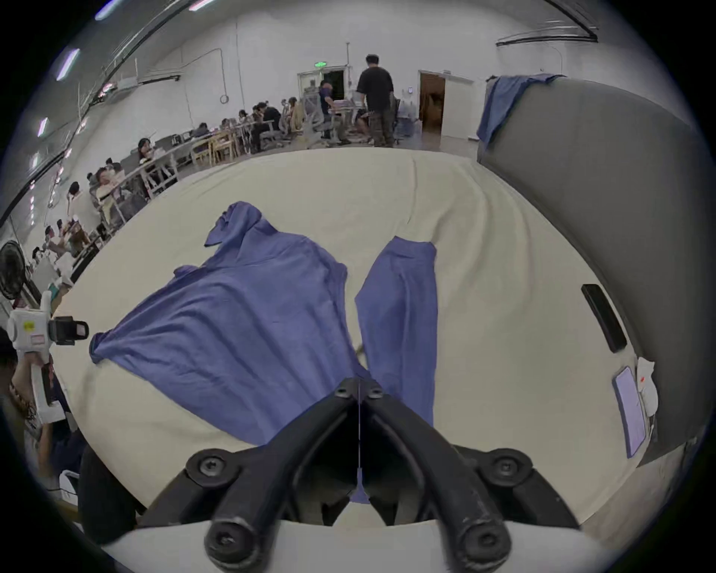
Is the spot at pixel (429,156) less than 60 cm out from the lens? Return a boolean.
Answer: False
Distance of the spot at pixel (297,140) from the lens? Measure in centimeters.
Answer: 413.4
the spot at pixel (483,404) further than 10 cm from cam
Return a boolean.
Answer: True
